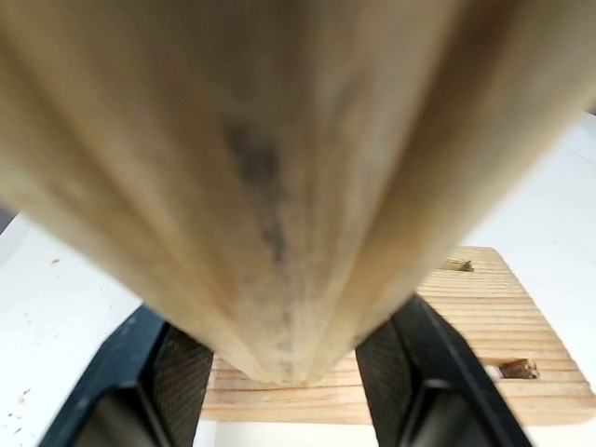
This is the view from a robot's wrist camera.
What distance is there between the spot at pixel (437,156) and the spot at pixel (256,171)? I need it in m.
0.028 meters

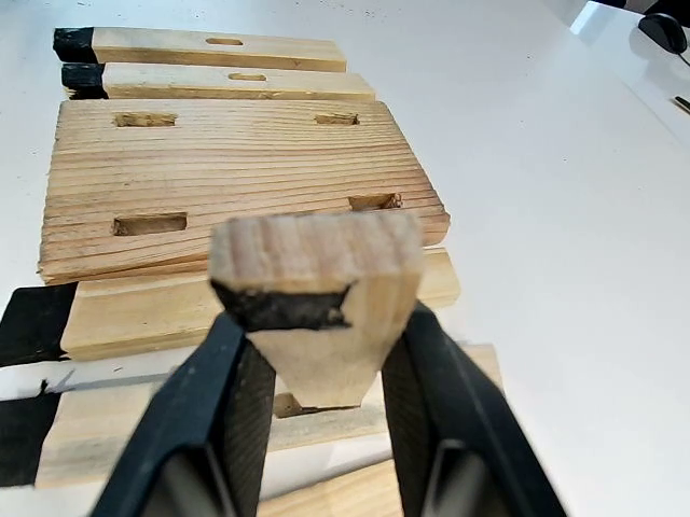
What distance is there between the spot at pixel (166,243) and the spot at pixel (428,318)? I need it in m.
0.126 meters

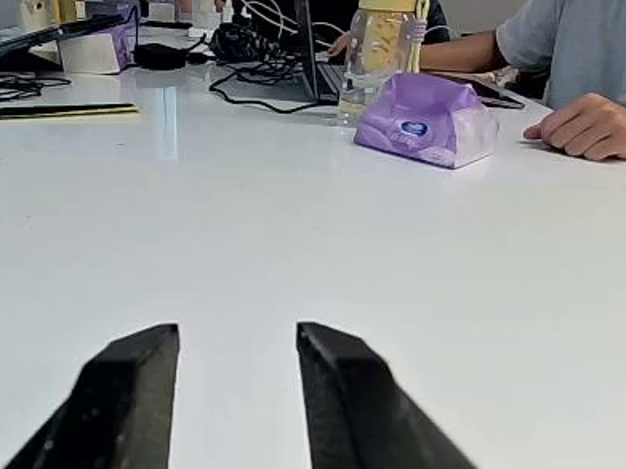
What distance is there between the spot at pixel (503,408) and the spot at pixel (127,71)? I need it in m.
0.822 meters

